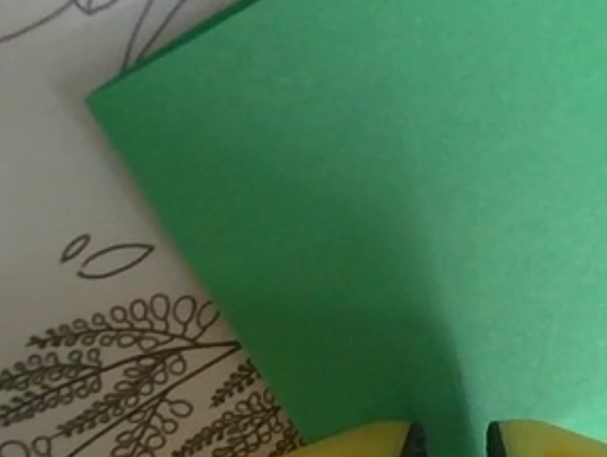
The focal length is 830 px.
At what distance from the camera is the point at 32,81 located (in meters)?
0.07

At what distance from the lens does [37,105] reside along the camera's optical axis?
0.225 feet

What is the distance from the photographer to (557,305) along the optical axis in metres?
0.09

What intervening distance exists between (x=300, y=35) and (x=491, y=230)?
0.03m

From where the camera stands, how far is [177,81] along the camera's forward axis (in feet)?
0.23

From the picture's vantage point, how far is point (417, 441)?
0.09 m

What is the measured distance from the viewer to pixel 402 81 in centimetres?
7.8

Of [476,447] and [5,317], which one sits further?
[476,447]

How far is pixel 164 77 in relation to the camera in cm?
7.0

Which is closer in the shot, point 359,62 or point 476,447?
point 359,62

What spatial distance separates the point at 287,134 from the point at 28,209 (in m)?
0.02

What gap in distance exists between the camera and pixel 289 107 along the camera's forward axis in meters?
0.07

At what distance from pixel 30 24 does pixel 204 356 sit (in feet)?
0.11

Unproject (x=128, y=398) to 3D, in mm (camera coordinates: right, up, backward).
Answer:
(-16, -15, -81)

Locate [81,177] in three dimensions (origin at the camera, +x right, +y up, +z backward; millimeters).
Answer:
(-18, 4, -72)

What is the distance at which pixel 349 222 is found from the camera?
8.1 centimetres

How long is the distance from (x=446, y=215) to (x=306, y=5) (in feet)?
0.09

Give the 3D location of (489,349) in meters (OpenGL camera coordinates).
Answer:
(0.021, -0.014, -0.092)

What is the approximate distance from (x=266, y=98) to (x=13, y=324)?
28mm

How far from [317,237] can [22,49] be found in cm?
3.0
